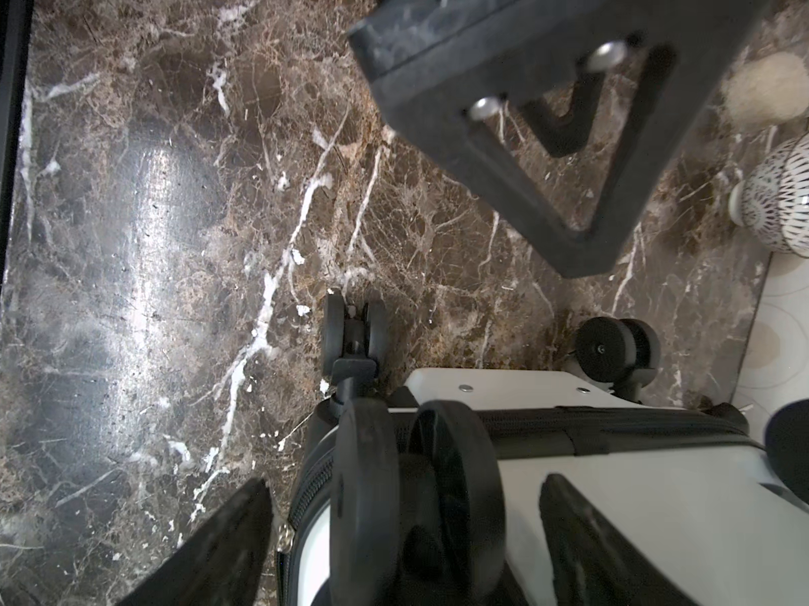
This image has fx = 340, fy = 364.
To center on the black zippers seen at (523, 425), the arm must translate right.
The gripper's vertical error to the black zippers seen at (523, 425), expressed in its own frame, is 51 mm down.
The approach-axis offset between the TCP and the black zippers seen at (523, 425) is 75 mm.
